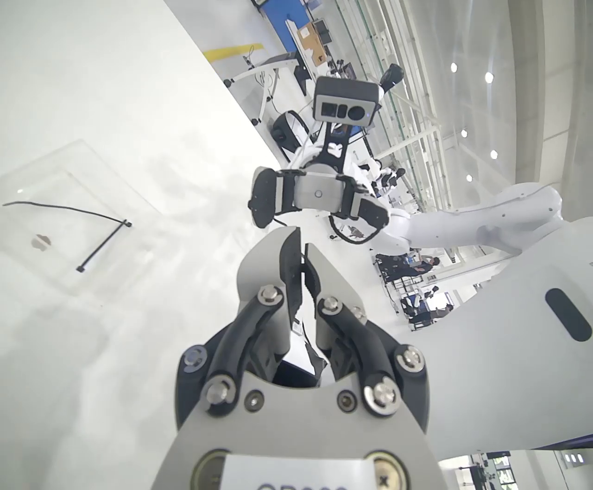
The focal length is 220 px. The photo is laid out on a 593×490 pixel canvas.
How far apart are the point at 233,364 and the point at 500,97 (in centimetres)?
607.9

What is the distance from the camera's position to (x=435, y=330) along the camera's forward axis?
0.412 m

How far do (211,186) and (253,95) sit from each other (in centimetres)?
261.3

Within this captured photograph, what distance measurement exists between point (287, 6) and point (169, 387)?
580.7 centimetres

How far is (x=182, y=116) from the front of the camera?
0.372m

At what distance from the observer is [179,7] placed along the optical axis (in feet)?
5.740

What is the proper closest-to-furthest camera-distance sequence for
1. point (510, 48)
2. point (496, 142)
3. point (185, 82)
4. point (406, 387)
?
1. point (406, 387)
2. point (185, 82)
3. point (510, 48)
4. point (496, 142)

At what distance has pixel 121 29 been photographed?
307 mm

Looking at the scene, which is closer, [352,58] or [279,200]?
[279,200]

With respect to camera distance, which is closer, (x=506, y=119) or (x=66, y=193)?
(x=66, y=193)

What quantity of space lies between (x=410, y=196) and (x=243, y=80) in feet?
15.306

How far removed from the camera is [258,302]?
85 millimetres

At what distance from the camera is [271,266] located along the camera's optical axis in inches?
3.78

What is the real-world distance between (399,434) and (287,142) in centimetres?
259.7

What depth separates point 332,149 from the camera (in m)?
0.312

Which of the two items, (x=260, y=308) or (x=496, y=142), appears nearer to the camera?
(x=260, y=308)

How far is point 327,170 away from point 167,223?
21.6 centimetres

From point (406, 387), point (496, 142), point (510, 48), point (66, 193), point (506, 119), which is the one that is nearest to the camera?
point (406, 387)

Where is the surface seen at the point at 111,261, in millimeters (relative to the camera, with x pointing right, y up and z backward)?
(-184, -17, -207)

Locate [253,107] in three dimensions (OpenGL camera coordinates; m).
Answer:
(-0.513, 1.463, -2.323)

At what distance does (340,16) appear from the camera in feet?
14.219

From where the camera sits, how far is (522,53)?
10.090ft

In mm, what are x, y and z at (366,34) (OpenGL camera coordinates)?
(1411, 4557, -4533)
